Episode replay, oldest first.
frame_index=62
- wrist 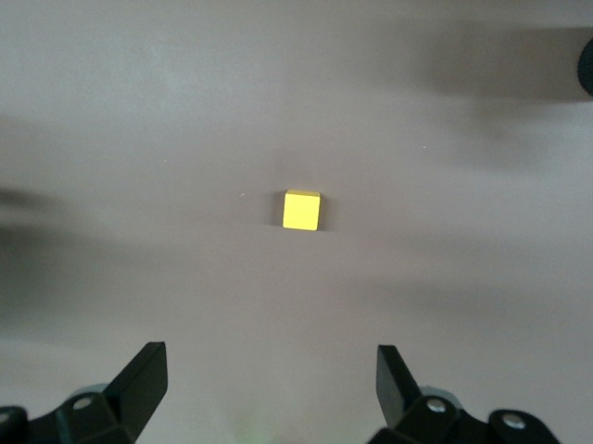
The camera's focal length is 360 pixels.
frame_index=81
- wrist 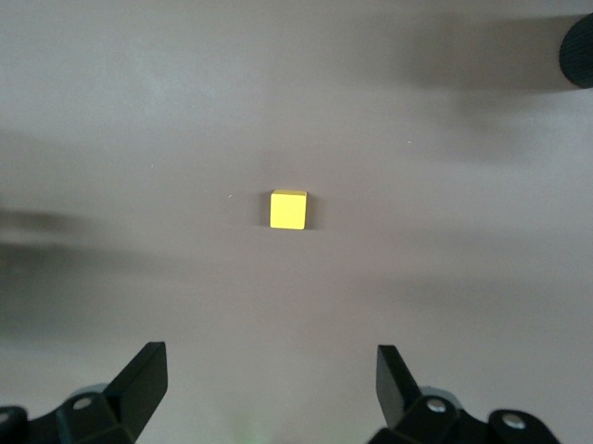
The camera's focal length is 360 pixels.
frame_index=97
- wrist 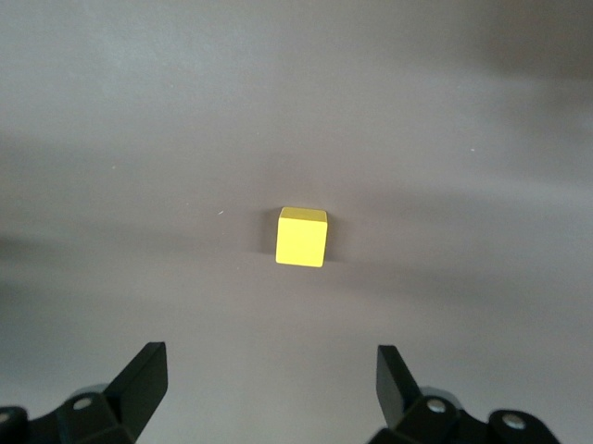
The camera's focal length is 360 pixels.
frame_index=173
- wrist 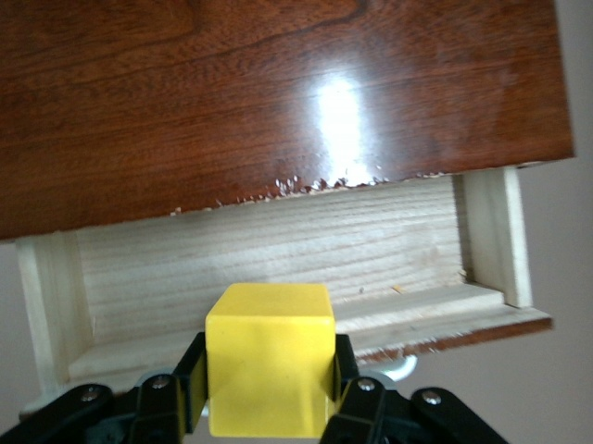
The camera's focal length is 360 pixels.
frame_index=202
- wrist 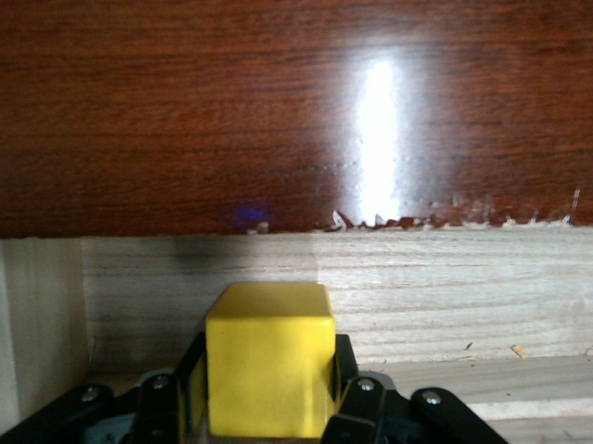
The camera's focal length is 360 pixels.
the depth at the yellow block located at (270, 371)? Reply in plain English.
Looking through the camera, the yellow block located at (270, 371) is about 14.1 centimeters away.
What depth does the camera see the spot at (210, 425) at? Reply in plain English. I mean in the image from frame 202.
The spot at (210, 425) has a depth from the camera of 14.4 centimeters.
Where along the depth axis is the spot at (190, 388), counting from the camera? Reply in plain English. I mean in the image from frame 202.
Judging by eye, the spot at (190, 388) is 12.0 centimeters from the camera.
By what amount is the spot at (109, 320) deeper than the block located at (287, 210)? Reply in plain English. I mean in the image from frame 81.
Subtracting the depth of the block located at (287, 210) from that of the spot at (109, 320) gives 11.0 centimeters.
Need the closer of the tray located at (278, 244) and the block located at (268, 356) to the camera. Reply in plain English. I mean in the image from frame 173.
Of the two, the tray located at (278, 244) and the block located at (268, 356), the one nearest the camera is the block.
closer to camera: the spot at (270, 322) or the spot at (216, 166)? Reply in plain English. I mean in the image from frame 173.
Measured from the camera, the closer of the spot at (270, 322) and the spot at (216, 166) is the spot at (270, 322).
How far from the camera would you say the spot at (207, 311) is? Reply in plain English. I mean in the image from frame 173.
Judging by eye, the spot at (207, 311) is 27.4 centimeters from the camera.
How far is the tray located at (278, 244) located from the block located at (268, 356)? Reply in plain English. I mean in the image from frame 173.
A straight line from the tray located at (278, 244) to the block located at (268, 356) would be 14.4 centimeters long.
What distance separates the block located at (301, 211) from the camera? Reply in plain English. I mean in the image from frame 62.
Looking through the camera, the block located at (301, 211) is about 51.5 centimeters away.
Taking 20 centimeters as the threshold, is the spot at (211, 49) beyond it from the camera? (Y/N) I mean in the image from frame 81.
Y
